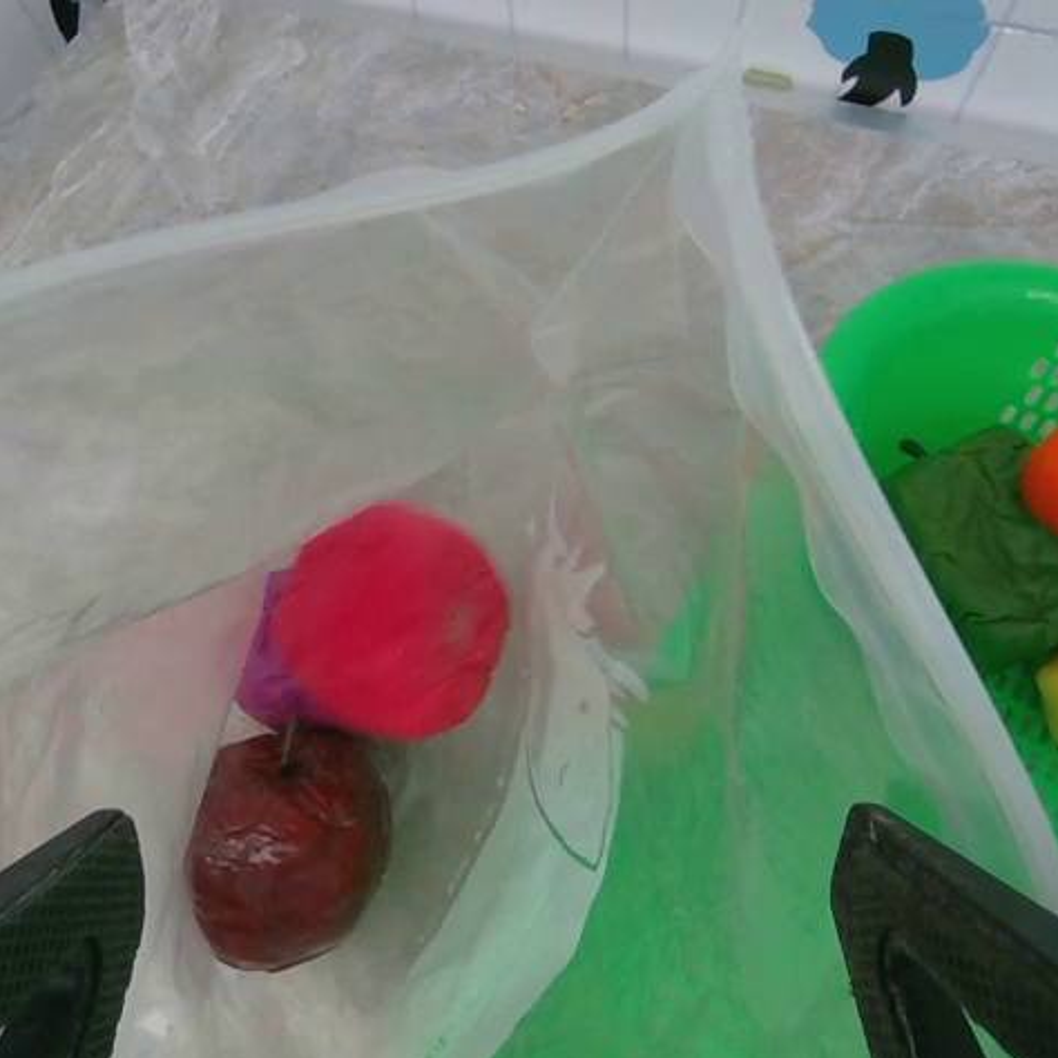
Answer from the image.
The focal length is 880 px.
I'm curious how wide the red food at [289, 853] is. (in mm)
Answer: 67 millimetres
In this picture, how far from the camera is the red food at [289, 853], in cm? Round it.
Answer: 28 centimetres
